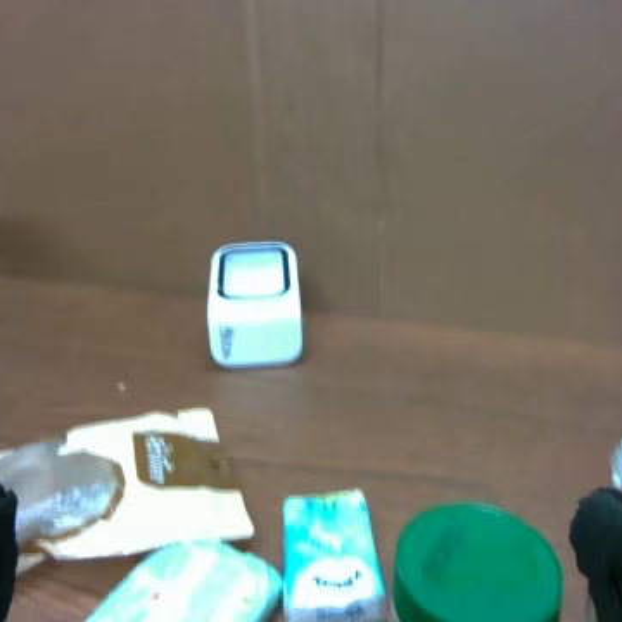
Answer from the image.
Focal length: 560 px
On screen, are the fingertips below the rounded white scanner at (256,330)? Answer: Yes.
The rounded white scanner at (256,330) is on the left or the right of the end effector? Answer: My answer: left.
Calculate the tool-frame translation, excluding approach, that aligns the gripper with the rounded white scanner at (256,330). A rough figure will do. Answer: The gripper should go 5 centimeters left and 17 centimeters down.
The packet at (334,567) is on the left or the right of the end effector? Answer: My answer: right.
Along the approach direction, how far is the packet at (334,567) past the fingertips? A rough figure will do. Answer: Approx. 14 centimeters.
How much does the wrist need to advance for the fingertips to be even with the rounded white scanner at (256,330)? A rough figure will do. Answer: Around 40 centimeters forward.
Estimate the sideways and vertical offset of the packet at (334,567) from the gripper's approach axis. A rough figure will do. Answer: Aligning the claw with the packet at (334,567) in the gripper's own frame takes 1 centimeter right and 17 centimeters down.
